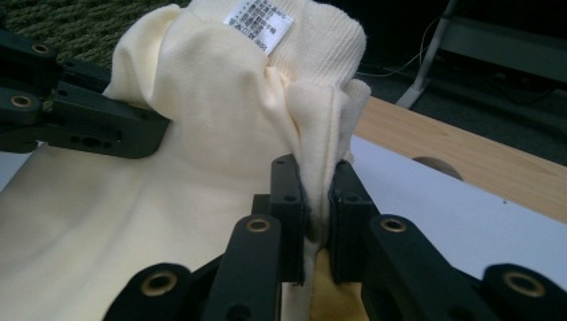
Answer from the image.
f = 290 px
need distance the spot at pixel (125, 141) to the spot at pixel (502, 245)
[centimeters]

Somewhere around 22.1 centimeters.

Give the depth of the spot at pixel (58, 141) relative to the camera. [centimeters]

Its depth is about 8.5 centimeters.

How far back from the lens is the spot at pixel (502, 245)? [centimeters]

I'd say 18.5 centimeters.

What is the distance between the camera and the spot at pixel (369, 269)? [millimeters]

It's about 73 millimeters away.

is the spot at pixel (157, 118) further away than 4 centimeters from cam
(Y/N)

Y.

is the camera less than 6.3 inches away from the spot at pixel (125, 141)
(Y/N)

Y.

